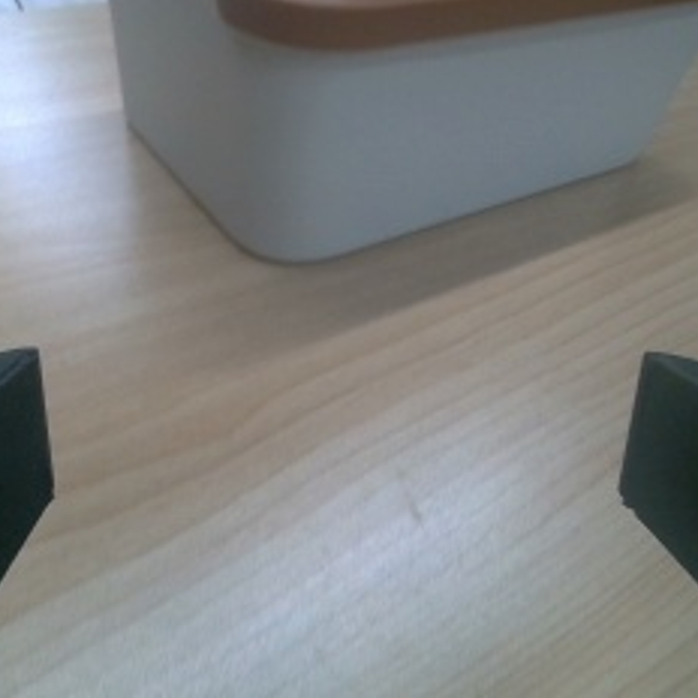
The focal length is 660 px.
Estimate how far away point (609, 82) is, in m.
0.273
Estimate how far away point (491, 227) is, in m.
0.283
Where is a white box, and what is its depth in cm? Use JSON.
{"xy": [395, 124], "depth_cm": 22.2}
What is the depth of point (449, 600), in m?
0.160
